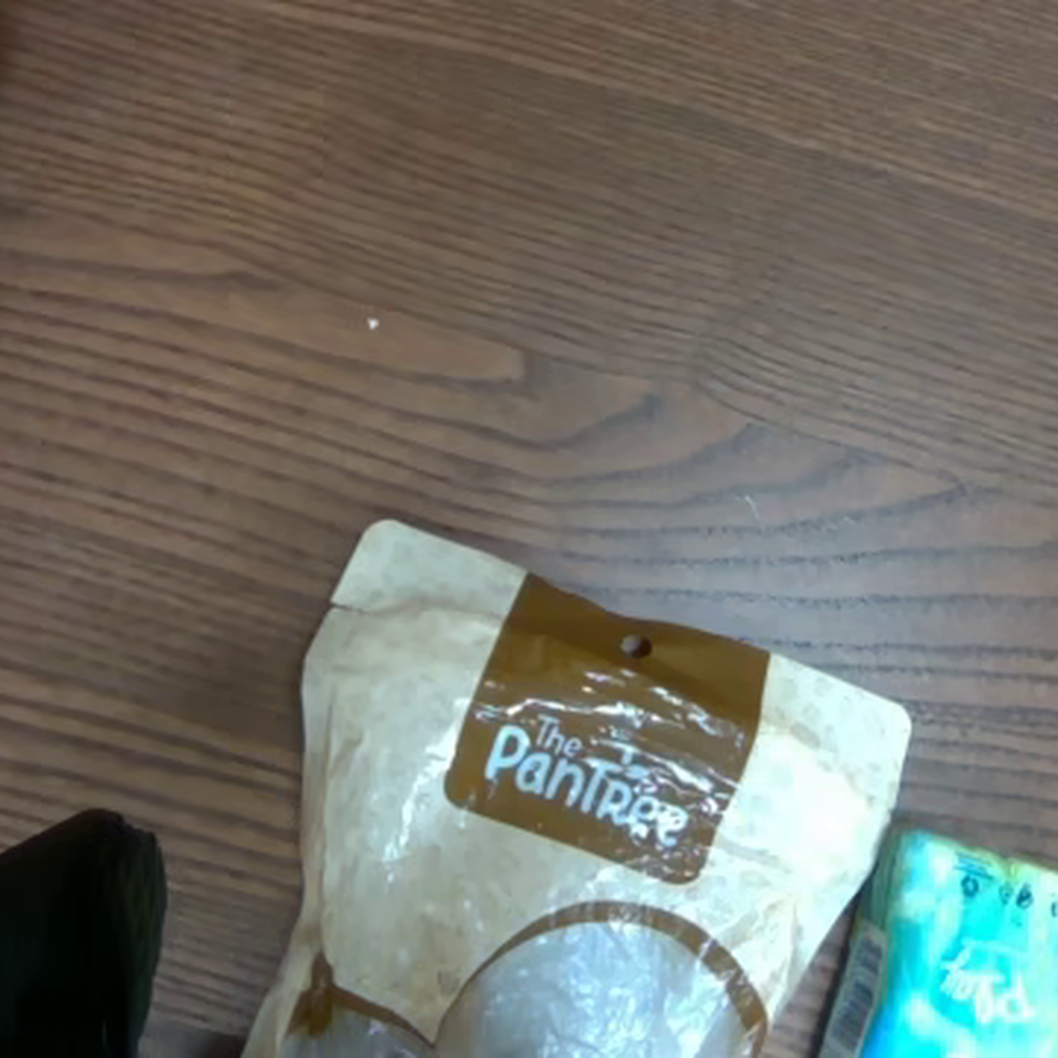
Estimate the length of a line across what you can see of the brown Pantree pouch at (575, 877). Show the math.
Actual span ≈ 13.3 cm
Endpoints: (304, 783), (809, 959)
Apparent span = √((809 - 304)² + (959 - 783)²) = 535 px
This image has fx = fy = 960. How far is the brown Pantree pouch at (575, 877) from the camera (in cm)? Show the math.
Distance from the camera = focal length · actual span / apparent span = 960 · 13.3 / 535 = 23.9 cm
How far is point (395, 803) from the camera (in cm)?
21.8
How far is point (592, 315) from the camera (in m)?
0.276
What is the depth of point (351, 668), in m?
0.230
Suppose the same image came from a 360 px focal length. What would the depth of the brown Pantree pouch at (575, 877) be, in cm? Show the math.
Distance from the camera = focal length · actual span / apparent span = 360 · 13.3 / 535 = 8.9 cm
